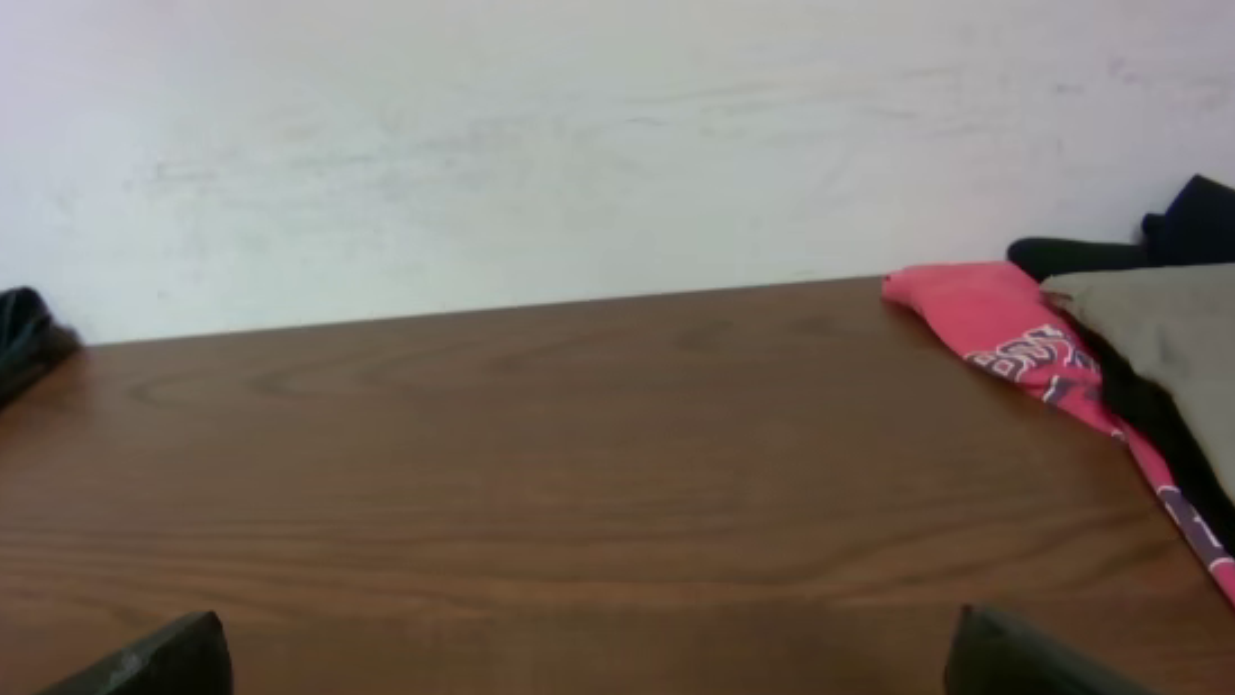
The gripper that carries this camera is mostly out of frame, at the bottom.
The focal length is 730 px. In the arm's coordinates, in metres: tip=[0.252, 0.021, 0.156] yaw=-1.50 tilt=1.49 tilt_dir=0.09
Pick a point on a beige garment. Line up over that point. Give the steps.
Beige garment: at (1206, 325)
Going straight down, the gripper lands: below the image
Error right in the image ~ 0.313 m
Error up in the image ~ 0.296 m
Image right, in the arm's axes = (cos(yaw), sin(yaw)) = (cos(-1.50), sin(-1.50)) = (0.071, -0.997)
Image up, in the arm's axes = (-sin(yaw), cos(yaw)) = (0.997, 0.071)
Move = error right * image right + error up * image up = 0.313 * (0.071, -0.997) + 0.296 * (0.997, 0.071) = (0.317, -0.291) m
Goal = tip + move = (0.252, 0.021) + (0.317, -0.291) = (0.569, -0.270) m
Distance to move = sqrt(0.317**2 + (-0.291)**2) = 0.430 m
Lined up to begin with (within 0.02 m)? 0.430 >= 0.02, so no
